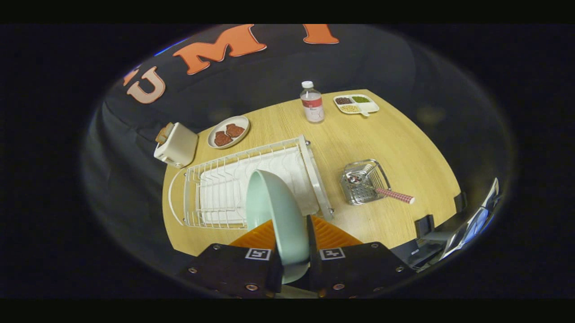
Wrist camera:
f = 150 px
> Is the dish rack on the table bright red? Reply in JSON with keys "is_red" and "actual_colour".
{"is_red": false, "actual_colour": "white"}
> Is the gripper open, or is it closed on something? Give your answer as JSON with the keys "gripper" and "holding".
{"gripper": "closed on an object", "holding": "pale green dish"}
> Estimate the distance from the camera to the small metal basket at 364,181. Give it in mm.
Maybe 330mm.
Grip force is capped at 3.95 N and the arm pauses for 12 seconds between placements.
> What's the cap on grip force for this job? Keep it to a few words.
3.95 N
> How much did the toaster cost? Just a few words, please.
Can't tell from the photo.
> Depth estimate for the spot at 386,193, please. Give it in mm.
I'd estimate 245mm.
